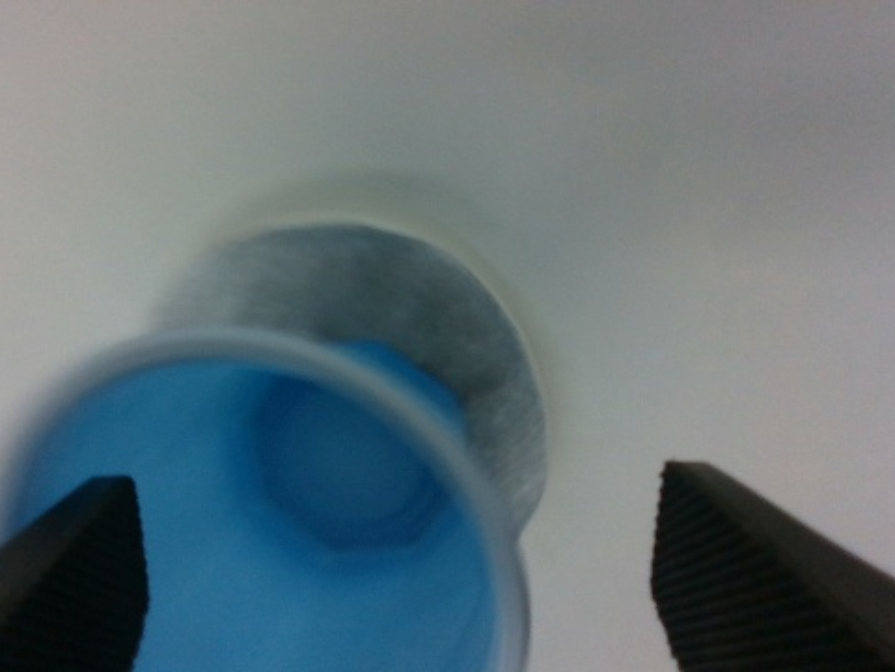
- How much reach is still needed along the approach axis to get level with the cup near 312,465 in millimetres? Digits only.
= 52
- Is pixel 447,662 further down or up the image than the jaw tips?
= down
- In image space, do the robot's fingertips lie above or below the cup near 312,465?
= below
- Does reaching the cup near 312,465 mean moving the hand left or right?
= left
